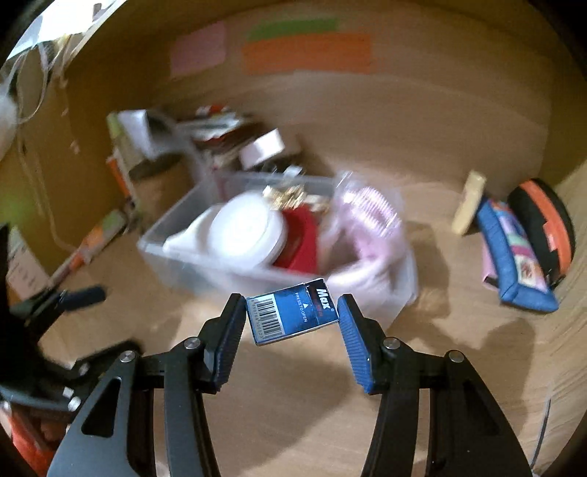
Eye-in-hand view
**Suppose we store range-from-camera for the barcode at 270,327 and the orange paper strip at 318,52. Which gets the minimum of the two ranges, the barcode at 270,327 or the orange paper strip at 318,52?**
The barcode

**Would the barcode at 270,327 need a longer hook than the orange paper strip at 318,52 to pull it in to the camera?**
No

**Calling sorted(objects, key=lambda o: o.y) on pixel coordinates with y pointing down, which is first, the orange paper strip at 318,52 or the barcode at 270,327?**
The orange paper strip

